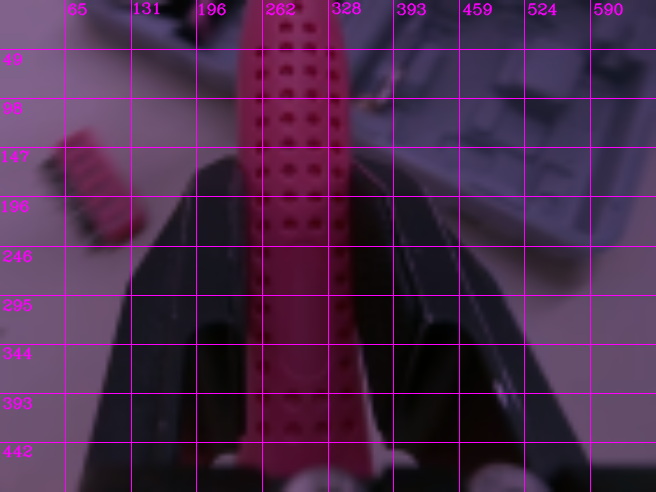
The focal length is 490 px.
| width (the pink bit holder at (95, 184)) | 2.6 centimeters. |
